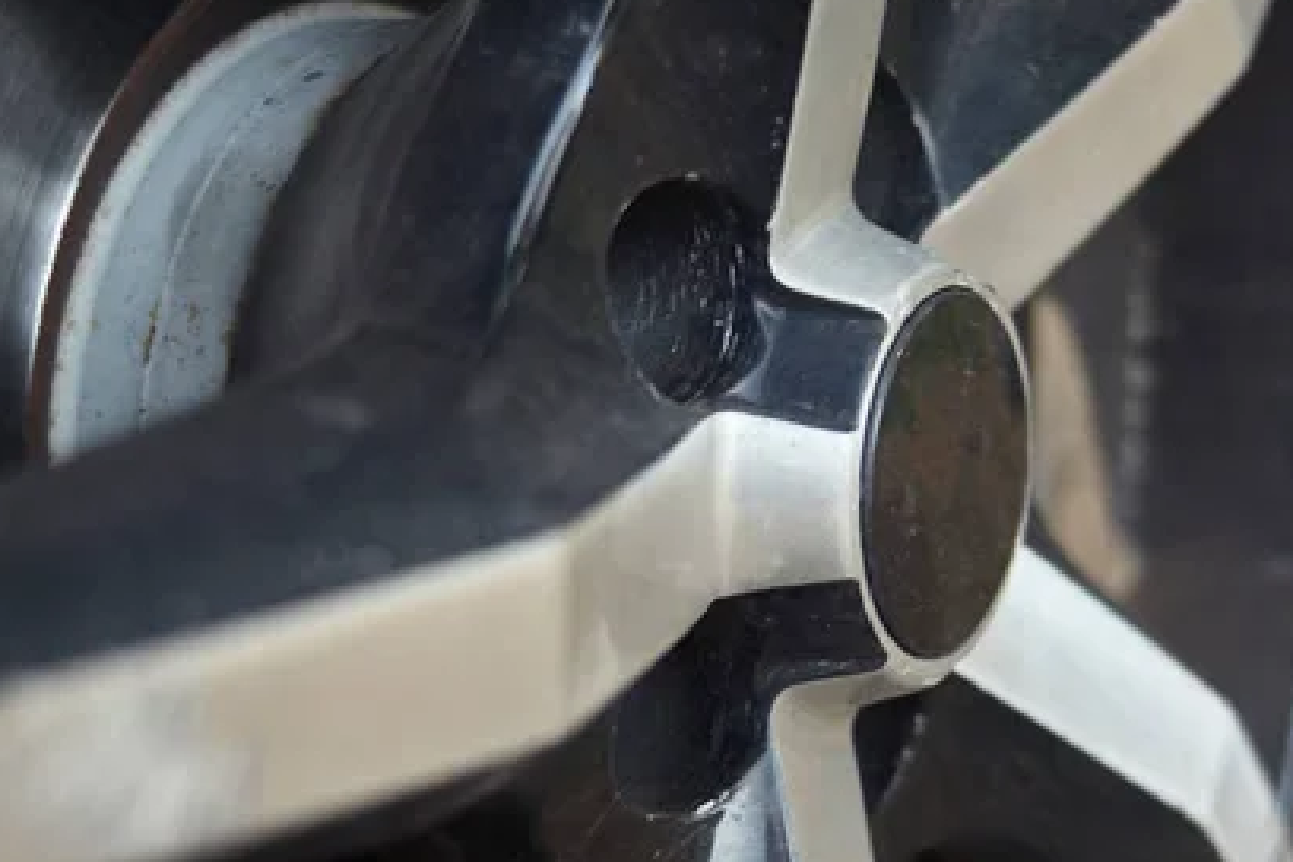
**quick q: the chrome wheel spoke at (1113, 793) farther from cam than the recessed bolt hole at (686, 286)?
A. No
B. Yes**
B

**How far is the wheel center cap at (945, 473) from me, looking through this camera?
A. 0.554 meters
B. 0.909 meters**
A

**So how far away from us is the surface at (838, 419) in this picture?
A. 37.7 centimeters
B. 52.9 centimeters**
B

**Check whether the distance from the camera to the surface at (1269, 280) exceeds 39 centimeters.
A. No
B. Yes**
B

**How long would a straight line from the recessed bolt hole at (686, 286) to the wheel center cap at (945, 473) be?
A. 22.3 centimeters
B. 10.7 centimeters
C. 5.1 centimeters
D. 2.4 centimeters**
C

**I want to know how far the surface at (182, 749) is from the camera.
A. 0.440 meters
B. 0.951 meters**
A

